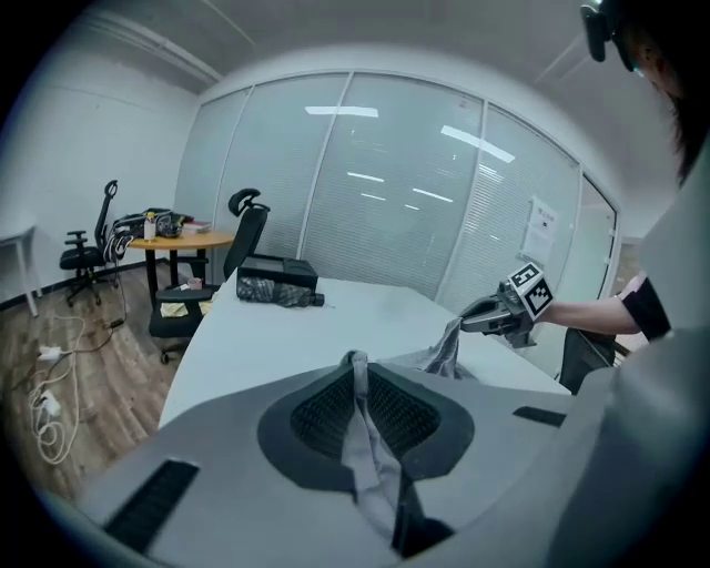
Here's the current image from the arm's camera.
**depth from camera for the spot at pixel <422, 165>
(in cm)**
Roughly 96 cm.

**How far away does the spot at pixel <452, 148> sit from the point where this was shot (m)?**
Somewhere near 0.88 m.

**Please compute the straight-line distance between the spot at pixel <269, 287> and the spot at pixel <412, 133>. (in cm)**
It's about 132 cm.

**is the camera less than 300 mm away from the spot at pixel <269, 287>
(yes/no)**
no

